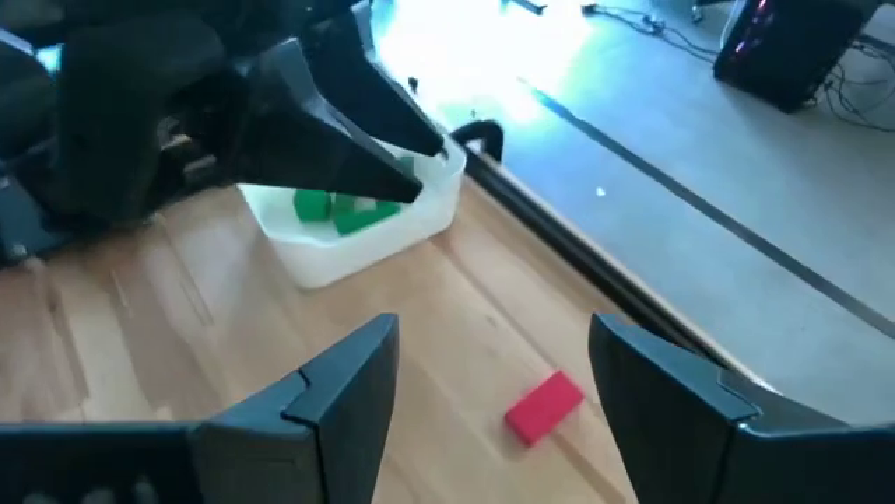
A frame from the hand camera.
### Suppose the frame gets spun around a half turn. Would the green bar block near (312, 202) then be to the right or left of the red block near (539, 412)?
Right

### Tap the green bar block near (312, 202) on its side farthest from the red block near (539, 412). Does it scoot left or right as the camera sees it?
Right

